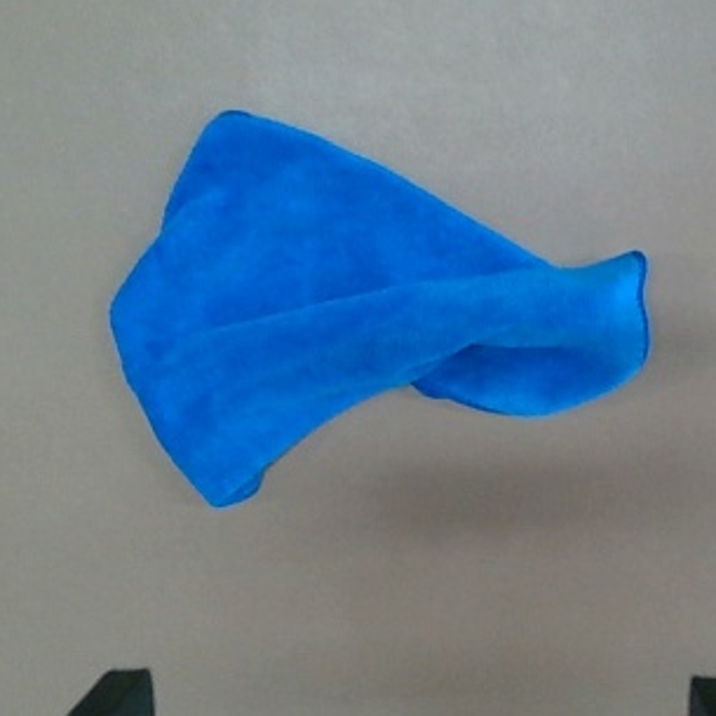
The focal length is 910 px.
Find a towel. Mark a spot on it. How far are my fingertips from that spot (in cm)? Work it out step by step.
Where the fingertips would meet: pixel (429, 695), depth ≈ 16.4 cm
Towel: pixel (304, 285), depth ≈ 50.5 cm
Ahead = object depth - fingertip depth = 50.5 - 16.4 = 34.1 cm
Right of the fingertips ≈ -9.2 cm
Down from the fingertips ≈ -10.4 cm
Total distance = √(ahead² + right² + down²) = √(34.1² + (-9.2)² + (-10.4)²) = 36.8 cm
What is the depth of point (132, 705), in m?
0.141
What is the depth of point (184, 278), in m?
0.496
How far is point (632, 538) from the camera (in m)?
0.538
